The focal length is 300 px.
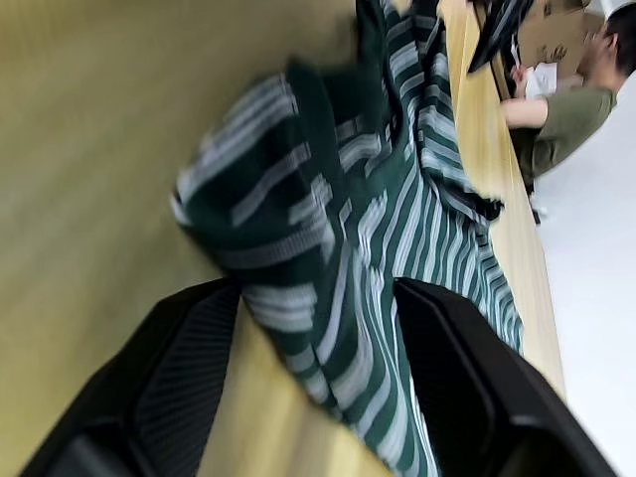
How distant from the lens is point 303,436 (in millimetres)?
121

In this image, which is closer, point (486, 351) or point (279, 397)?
point (486, 351)

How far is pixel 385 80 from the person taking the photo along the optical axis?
210 mm

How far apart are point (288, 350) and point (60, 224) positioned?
3.14 inches

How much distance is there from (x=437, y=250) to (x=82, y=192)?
0.221 m

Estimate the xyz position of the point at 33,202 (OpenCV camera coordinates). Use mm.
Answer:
(-69, -13, 72)

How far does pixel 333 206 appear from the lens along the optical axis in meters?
0.137

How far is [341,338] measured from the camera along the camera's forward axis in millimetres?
127

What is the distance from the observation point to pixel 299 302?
0.110m

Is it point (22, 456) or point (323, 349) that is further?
point (323, 349)

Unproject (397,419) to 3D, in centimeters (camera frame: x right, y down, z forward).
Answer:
(4.0, 8.2, 15.1)

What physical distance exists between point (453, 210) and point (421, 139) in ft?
0.243

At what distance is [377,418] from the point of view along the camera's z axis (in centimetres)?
14.3

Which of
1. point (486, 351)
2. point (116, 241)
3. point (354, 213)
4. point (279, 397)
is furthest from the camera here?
point (354, 213)

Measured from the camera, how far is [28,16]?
77 millimetres

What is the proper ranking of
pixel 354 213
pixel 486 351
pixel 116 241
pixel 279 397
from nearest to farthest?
pixel 486 351, pixel 116 241, pixel 279 397, pixel 354 213

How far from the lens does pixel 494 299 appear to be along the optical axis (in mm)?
340

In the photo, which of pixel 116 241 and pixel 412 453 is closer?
pixel 116 241

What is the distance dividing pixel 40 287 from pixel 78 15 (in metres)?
0.079

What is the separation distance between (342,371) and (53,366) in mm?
96

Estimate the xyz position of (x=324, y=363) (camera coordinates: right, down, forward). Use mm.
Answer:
(2, 44, 124)

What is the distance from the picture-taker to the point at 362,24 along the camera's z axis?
21.2cm
